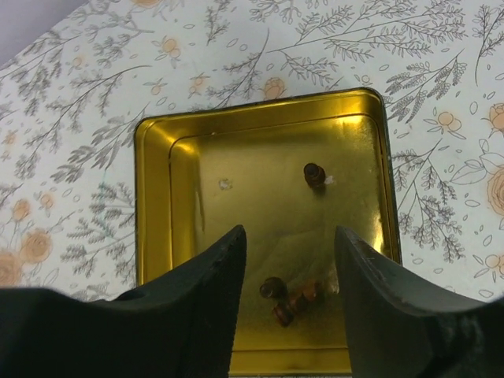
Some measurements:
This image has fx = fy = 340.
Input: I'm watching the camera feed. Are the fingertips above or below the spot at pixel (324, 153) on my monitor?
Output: In the camera image, the fingertips are below the spot at pixel (324, 153).
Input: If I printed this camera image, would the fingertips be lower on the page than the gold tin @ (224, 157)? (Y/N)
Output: Y.
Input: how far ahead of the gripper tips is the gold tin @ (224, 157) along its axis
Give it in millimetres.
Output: Roughly 115 millimetres ahead of the tips.
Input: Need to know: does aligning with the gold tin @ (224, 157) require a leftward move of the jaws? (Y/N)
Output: Y
